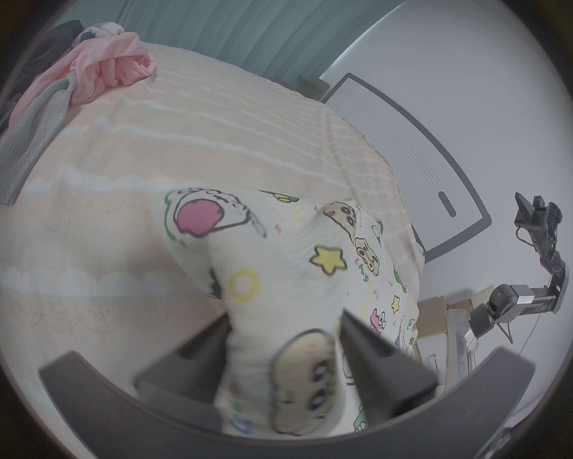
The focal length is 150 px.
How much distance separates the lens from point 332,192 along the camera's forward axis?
0.291 metres

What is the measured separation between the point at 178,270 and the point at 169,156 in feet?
0.363

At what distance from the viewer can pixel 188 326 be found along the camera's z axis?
0.232 ft

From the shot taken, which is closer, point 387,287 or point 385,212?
point 387,287

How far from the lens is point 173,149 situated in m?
0.125

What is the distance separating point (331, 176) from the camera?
338mm

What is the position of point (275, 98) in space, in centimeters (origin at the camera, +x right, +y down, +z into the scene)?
(-4.2, -55.0, 52.7)

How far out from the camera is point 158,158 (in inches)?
4.32

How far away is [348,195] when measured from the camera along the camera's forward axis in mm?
344

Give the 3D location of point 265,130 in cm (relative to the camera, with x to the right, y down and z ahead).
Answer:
(-3.9, -19.1, 26.8)

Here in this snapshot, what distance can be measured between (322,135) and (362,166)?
0.189 metres

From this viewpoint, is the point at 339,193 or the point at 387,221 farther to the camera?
the point at 387,221

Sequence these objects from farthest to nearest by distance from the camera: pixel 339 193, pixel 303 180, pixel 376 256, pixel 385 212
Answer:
pixel 385 212, pixel 339 193, pixel 303 180, pixel 376 256

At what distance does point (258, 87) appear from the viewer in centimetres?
50.1

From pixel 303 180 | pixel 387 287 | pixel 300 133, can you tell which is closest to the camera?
pixel 387 287

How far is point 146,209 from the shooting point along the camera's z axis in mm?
87

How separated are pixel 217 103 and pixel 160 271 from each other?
0.306 metres

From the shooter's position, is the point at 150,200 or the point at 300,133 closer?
the point at 150,200

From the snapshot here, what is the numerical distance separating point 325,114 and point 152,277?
88.9cm

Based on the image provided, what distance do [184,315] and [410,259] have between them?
0.581 m

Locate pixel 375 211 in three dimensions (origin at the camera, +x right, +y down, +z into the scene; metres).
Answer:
(0.264, -0.053, 0.412)

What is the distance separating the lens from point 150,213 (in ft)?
0.288

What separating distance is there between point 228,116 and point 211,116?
3.9 centimetres
